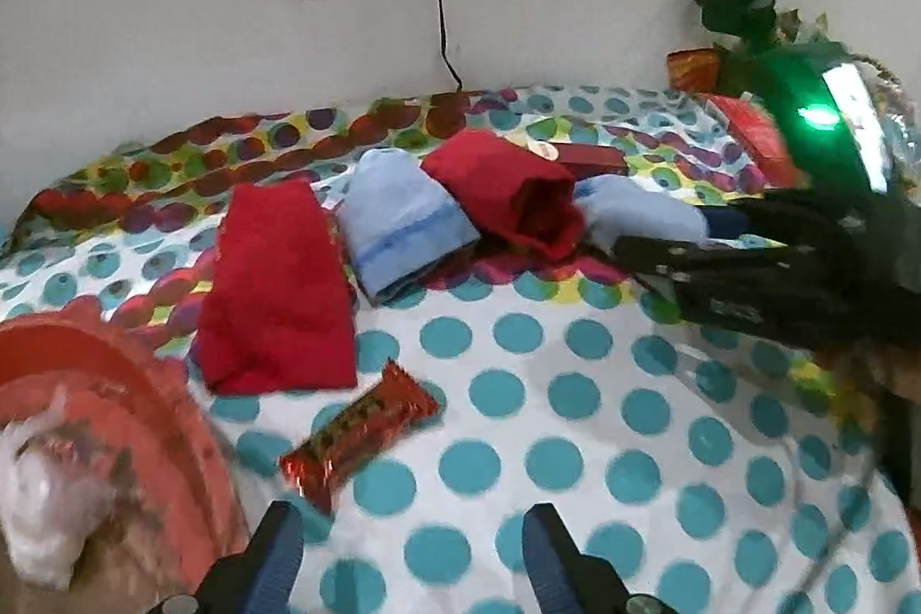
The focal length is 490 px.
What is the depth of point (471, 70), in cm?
34.4
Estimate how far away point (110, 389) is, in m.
0.218
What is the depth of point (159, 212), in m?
0.296
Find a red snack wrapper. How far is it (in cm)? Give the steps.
Position in the image: (377, 418)
Opposite edges: (299, 491), (416, 381)
Apparent size = √((416 - 299)² + (491 - 381)²) = 161 px
Real size ≈ 6.3 cm
Depth = focal length · real size / apparent size = 490 · 6.3 / 161 = 19.2 cm
